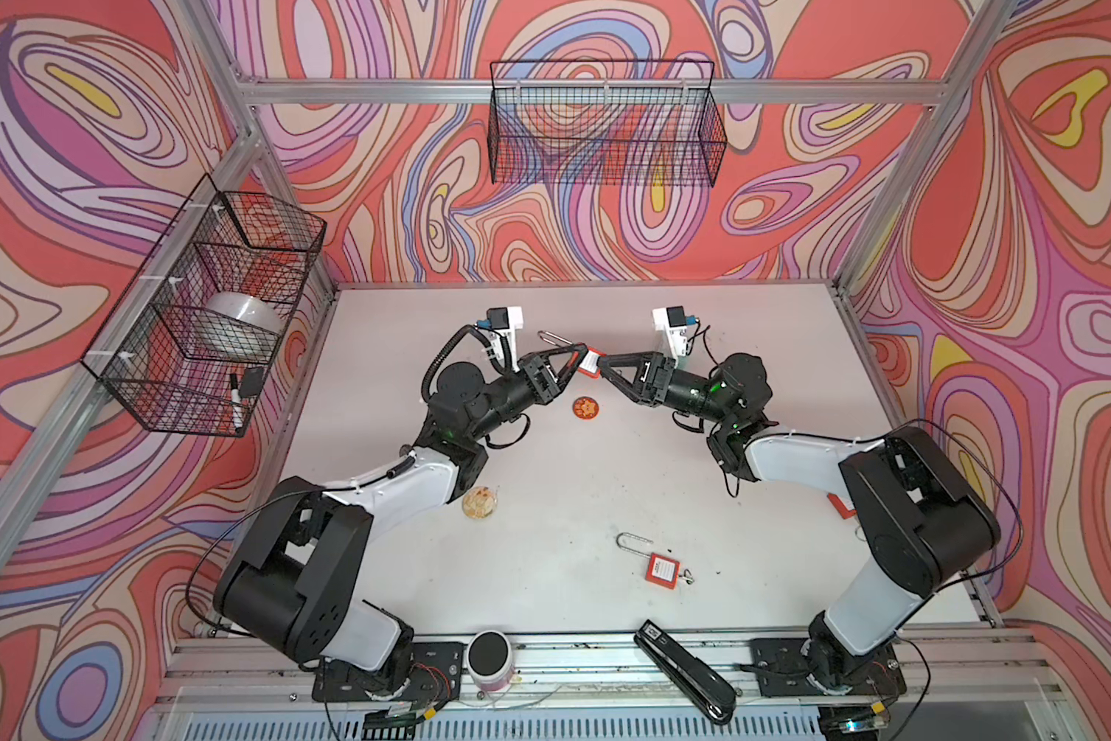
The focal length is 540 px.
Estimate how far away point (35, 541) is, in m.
0.572
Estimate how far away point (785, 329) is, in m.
1.165
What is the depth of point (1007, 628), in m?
0.831
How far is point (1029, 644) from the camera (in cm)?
77.9
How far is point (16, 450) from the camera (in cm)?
54.9
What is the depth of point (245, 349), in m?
0.748
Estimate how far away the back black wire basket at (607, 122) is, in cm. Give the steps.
Endpoints: (607, 60), (607, 185)
Actual size ≈ 23.7 cm
Apparent size = 185 - 60 = 125 px
Distance from the camera = focal length × actual size / apparent size = 540 × 23.7 / 125 = 102.4 cm
